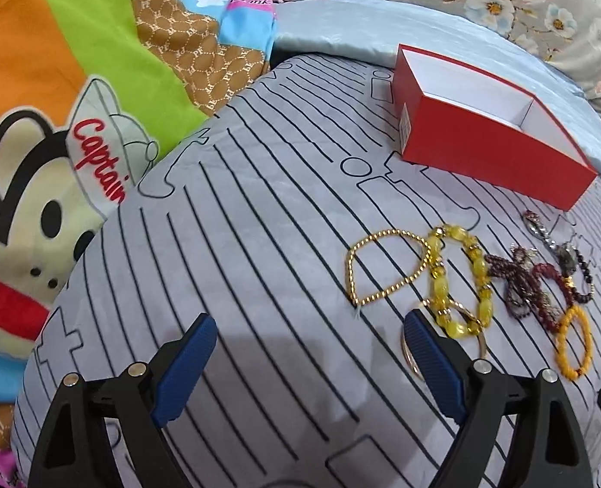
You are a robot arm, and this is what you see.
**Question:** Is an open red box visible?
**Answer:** Yes.

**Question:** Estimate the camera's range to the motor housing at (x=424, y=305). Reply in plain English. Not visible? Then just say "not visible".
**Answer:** not visible

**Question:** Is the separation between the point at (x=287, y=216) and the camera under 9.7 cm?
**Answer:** No.

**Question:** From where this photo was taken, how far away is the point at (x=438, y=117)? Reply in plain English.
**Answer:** The depth of the point at (x=438, y=117) is 16.8 cm.

